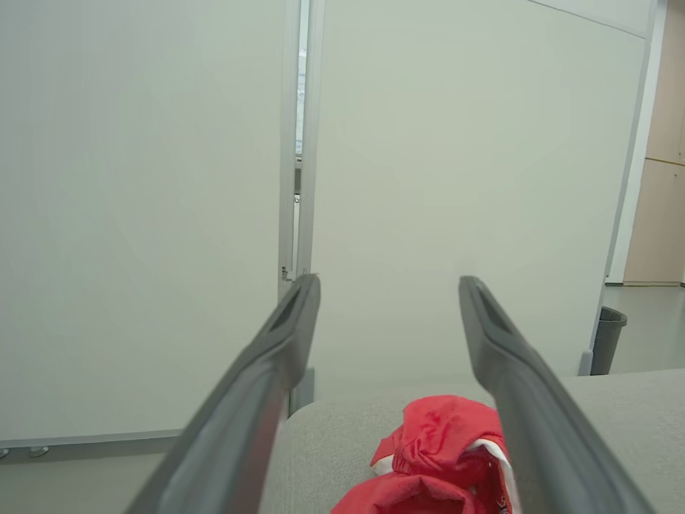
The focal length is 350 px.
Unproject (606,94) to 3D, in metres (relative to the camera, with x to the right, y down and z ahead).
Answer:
(0.797, -0.493, 0.962)

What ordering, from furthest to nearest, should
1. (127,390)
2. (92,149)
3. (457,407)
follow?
(127,390), (92,149), (457,407)

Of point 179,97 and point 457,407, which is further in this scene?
point 179,97

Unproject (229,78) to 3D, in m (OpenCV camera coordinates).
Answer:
(-0.248, -0.394, 0.788)

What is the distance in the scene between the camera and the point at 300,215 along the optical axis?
2.867ft

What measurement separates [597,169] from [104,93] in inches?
51.51

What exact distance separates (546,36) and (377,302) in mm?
877

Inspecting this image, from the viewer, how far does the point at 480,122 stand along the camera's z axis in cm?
90.9

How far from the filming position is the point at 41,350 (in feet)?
2.700

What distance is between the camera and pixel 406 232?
926 mm

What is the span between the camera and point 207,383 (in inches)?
35.70

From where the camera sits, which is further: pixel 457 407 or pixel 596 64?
pixel 596 64

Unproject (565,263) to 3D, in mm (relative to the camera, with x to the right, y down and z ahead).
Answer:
(705, 20, 1036)

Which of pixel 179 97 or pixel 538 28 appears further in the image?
pixel 538 28

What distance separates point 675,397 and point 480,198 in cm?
61.2

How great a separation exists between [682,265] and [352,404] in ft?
14.063

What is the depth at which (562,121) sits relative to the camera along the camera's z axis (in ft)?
3.123

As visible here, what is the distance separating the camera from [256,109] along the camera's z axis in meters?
0.811

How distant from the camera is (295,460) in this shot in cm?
46.4

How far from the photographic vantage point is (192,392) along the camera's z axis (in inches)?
35.59

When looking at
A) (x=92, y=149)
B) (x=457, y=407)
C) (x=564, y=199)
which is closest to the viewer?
(x=457, y=407)

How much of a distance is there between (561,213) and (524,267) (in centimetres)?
20.0

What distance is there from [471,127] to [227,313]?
79.5 centimetres
